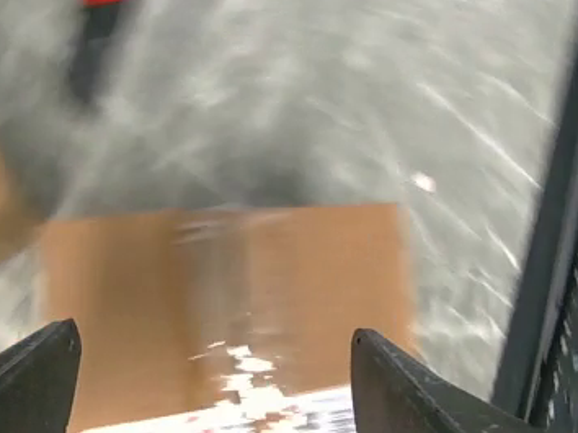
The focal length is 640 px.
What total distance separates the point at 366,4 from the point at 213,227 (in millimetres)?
203

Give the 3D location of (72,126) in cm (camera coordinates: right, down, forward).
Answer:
(-11.5, -4.8, 33.5)

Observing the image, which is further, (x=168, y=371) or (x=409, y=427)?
(x=168, y=371)

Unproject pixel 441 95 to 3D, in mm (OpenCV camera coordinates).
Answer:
(90, -71, 393)

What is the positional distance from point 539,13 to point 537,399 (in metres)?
0.237

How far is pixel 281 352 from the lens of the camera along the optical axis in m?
0.252

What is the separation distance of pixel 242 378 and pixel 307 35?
0.699 ft

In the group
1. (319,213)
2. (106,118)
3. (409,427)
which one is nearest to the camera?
(409,427)

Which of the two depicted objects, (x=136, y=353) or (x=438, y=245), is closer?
(x=136, y=353)

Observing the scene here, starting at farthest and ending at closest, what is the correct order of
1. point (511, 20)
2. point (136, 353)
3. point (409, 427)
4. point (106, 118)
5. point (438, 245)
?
point (511, 20), point (438, 245), point (106, 118), point (136, 353), point (409, 427)

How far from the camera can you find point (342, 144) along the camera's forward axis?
37.2cm

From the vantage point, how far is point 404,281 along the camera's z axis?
0.882 ft

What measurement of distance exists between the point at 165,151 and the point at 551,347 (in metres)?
0.256

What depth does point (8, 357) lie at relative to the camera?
112mm

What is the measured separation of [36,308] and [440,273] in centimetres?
22.5

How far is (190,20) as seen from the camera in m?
0.359

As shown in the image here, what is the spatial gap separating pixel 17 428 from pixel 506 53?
37.7cm

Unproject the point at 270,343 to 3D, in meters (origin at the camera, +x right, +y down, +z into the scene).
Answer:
(-0.008, 0.051, 0.251)

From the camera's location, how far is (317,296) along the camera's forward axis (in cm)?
25.8

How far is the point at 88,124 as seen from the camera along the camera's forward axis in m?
0.337

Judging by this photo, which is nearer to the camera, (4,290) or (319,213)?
(319,213)

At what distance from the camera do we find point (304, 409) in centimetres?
25.1

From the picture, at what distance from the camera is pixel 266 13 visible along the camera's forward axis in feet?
1.219
